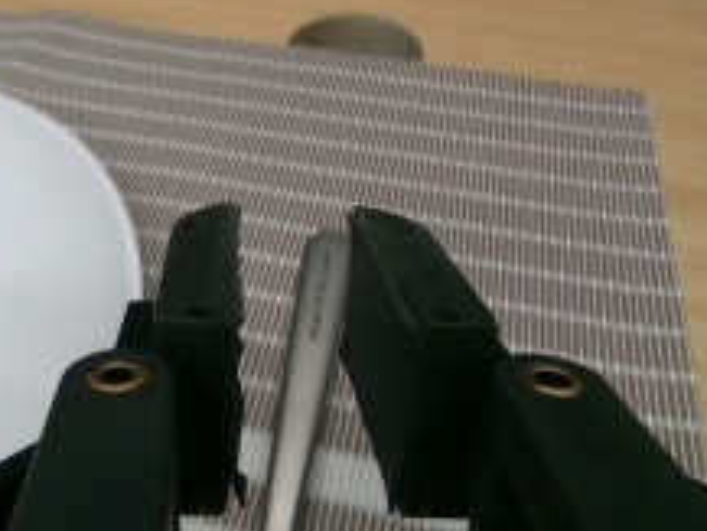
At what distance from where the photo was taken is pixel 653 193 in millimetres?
222

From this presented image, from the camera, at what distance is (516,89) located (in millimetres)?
251

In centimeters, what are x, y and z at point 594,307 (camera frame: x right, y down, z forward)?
(6.0, 1.0, 19.4)

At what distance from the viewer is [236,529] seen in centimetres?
14.9

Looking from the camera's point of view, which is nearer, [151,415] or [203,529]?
[151,415]

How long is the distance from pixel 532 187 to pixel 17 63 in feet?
0.607

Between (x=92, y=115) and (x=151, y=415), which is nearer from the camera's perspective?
(x=151, y=415)

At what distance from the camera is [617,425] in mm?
68

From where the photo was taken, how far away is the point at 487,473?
7.8 cm

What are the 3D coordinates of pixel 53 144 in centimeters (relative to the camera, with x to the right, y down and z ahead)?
(-8.7, -3.5, 19.3)

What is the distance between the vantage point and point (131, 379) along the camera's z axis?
6.7cm

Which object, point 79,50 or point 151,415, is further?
point 79,50

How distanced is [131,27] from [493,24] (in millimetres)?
140

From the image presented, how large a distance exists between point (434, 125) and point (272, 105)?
2.13 inches

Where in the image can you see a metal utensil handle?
(301,379)

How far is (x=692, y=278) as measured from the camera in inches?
8.03

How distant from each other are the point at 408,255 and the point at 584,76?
0.195 meters

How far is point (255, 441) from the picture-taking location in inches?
6.36
